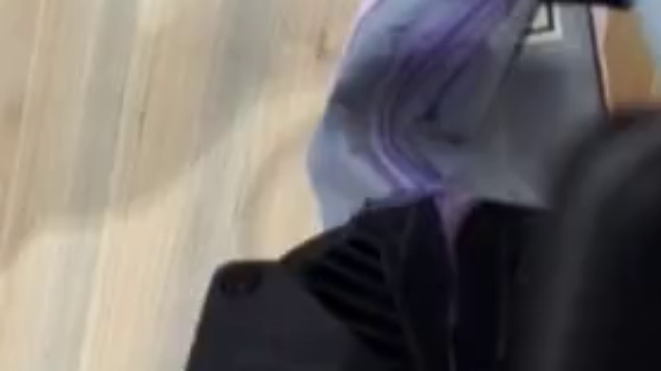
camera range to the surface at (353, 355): 0.13 metres
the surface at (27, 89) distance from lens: 0.36 metres
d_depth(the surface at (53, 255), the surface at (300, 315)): 0.23 metres
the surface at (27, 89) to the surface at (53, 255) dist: 0.07 metres
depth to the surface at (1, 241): 0.38 metres
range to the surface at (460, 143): 0.22 metres
